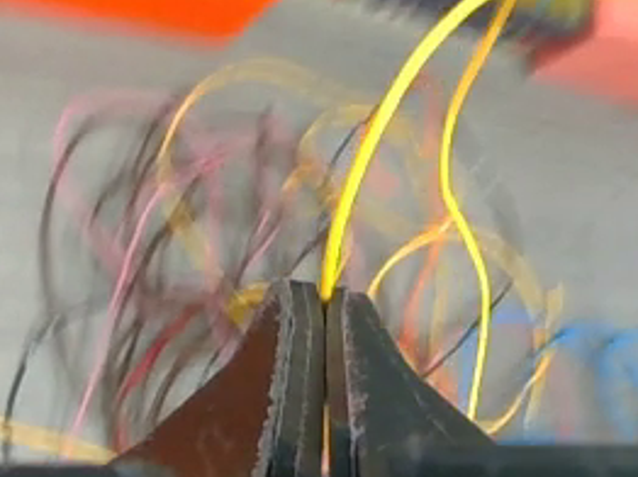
Tell me how far it is between the spot at pixel [437, 290] and the spot at pixel [512, 225]. Report lengths in mm.
65

Roughly how far is the spot at pixel [446, 186] from the spot at pixel [203, 76] in the actual scene in mm?
134

How far off is the spot at pixel [359, 380] from whoever took this picture in mm?
103

The spot at pixel [437, 290] — depth in mm?
465

The spot at pixel [446, 186]: more than 300 mm from the lens or not?
Yes.

Depth estimate for the spot at pixel [371, 110], please. Report lengths in mm.
469

